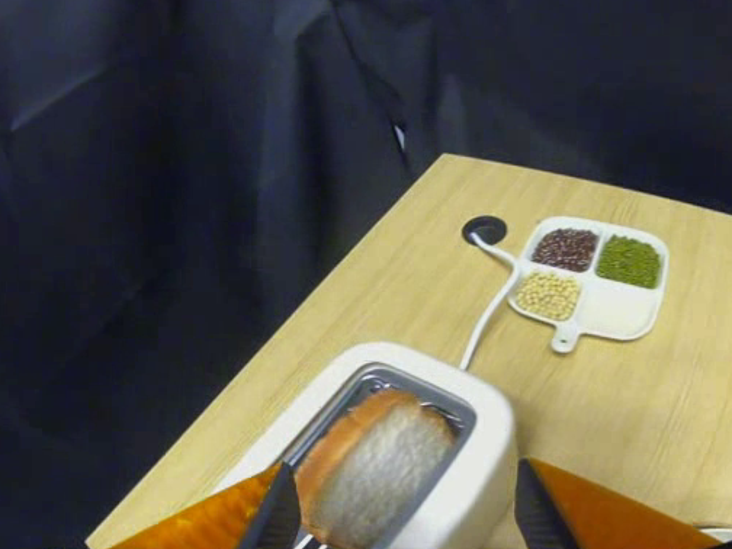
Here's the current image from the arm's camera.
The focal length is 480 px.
how far away is point (141, 127) from the camera in this shot
Use inches. A rough figure will do.
The depth is 27 inches.
Could you work out the distance between point (694, 214) and point (141, 127), in inches? A rough figure will do.
It comes to 32 inches.
Of the two, point (391, 84) and point (694, 214), which one is farther back?
The farther one is point (391, 84).
Camera distance of point (346, 166), in inches? A rough figure will do.
About 36 inches.
What distance is point (407, 3) from the camera at, in inches? A rough figure will do.
About 28 inches from the camera.
what's the real distance point (674, 51) to point (407, 3)
Use inches. A rough figure will do.
Best guess: 18 inches.
Less than 7 inches between the lens and point (644, 339)?
no
